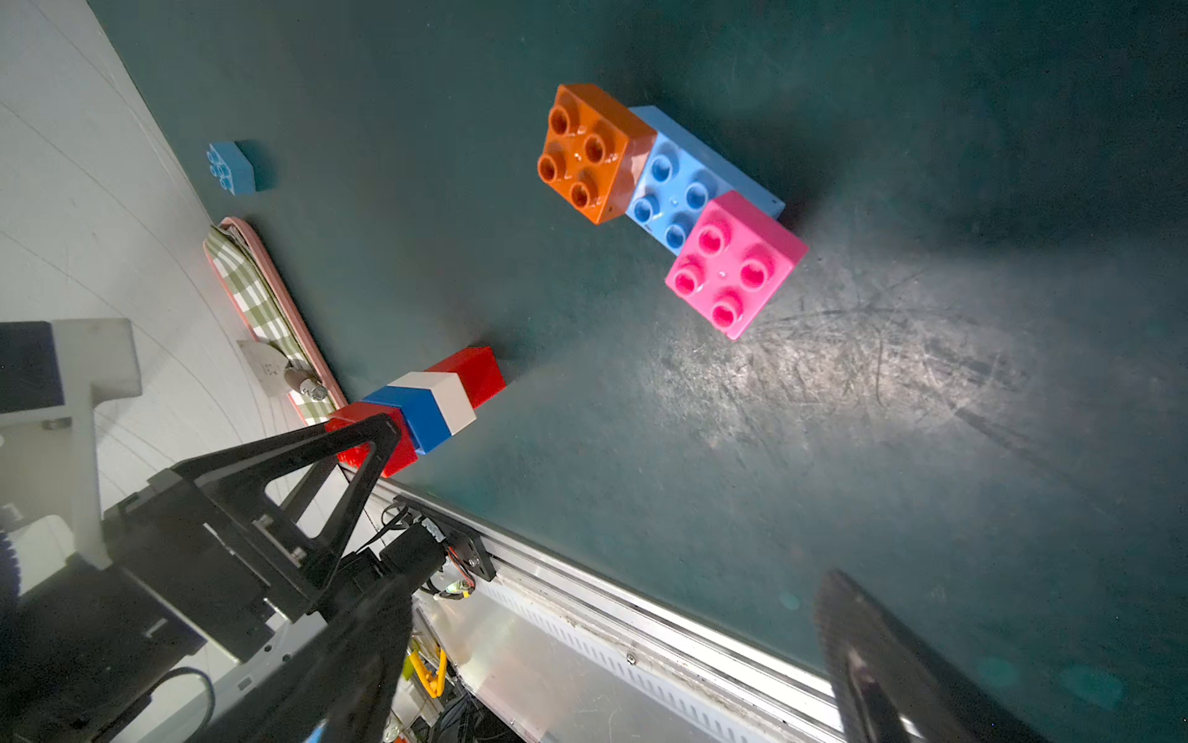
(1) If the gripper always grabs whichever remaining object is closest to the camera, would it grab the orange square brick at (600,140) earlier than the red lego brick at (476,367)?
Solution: yes
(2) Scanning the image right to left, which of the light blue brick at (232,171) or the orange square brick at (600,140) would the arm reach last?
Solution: the light blue brick
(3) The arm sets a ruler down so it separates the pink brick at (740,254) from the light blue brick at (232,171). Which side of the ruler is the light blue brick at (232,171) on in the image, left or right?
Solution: left
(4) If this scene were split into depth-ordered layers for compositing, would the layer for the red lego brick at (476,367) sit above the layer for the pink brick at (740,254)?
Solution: no
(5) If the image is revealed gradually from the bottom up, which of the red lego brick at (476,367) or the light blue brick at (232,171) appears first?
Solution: the red lego brick
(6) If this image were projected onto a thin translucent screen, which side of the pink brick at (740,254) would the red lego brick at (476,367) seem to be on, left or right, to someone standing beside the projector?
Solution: left
